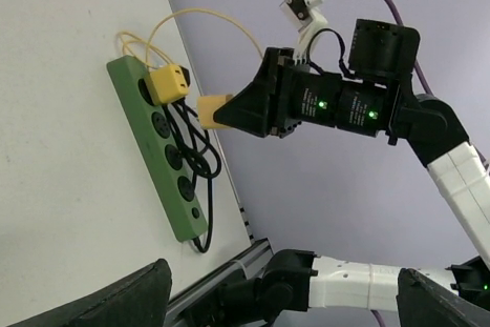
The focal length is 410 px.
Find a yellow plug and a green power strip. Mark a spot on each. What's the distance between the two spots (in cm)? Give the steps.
Yellow plug: at (167, 83), depth ~ 52.3 cm
Green power strip: at (146, 118), depth ~ 52.3 cm
Gap in the image plane ~ 5.2 cm
Depth gap = 52.3 - 52.3 = 0.0 cm
Total distance = sqrt(gap in the image plane**2 + depth gap**2) = sqrt(5.2**2 + 0.0**2) = 5.2 cm
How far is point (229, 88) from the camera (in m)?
0.85
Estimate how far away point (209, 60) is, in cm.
84.7
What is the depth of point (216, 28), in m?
0.83
